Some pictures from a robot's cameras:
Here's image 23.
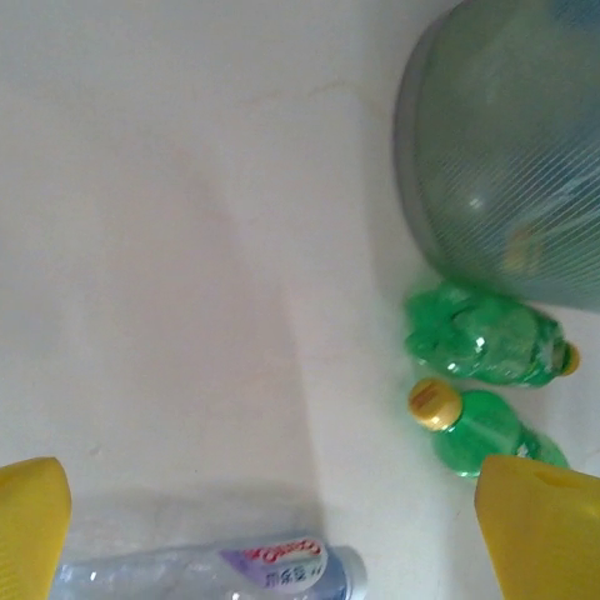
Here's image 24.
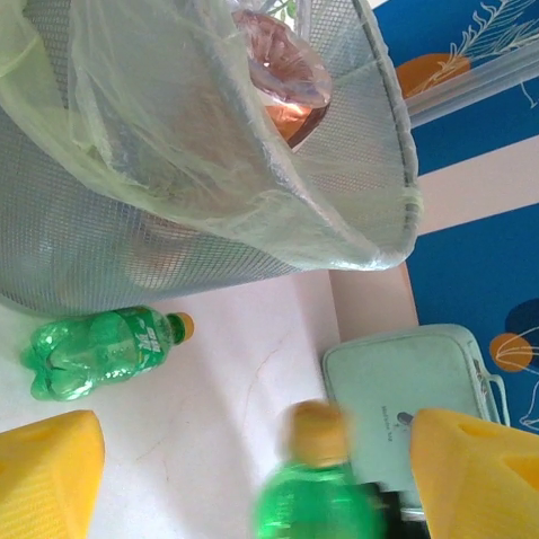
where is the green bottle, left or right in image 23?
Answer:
right
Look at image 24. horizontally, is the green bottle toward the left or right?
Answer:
left
